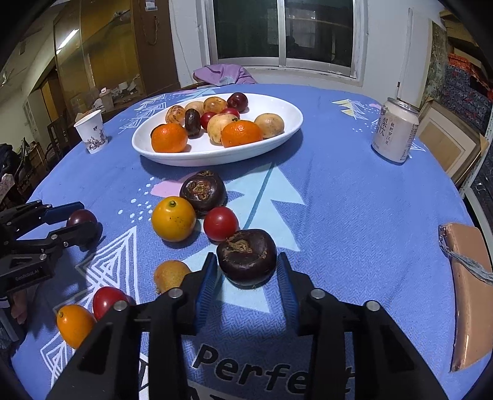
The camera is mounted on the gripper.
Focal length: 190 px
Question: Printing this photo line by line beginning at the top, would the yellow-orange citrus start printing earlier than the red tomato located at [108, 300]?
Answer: yes

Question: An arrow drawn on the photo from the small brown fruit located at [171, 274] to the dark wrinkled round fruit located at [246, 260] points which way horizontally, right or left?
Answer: right

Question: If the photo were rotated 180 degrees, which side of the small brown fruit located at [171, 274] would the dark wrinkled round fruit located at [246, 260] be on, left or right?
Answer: left

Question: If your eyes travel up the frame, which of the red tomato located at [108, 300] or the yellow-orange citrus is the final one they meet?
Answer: the yellow-orange citrus

